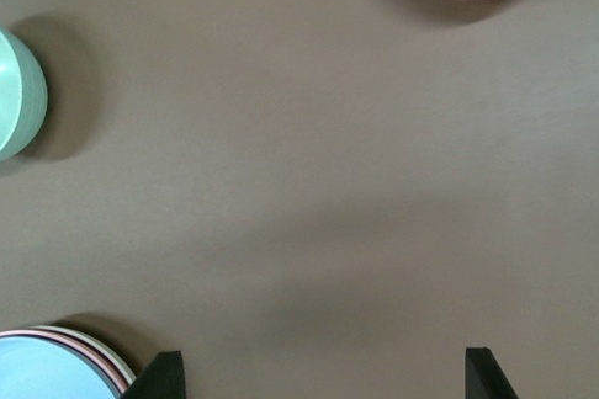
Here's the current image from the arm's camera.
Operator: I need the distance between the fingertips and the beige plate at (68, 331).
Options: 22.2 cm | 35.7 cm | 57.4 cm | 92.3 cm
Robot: 35.7 cm
